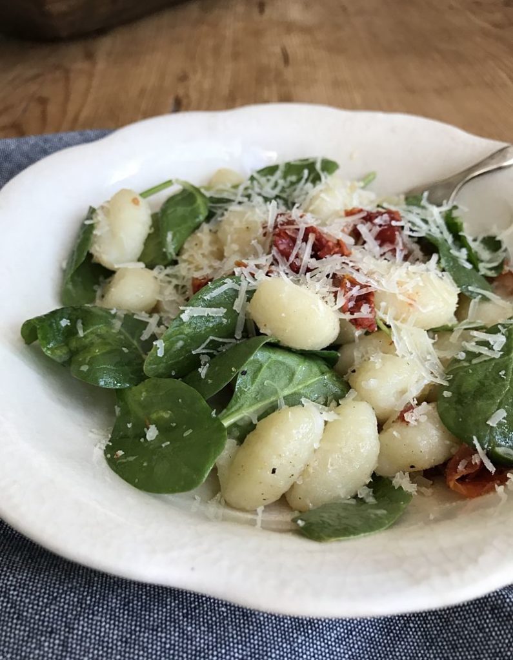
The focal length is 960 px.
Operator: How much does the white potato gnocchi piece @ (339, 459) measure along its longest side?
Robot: 31mm
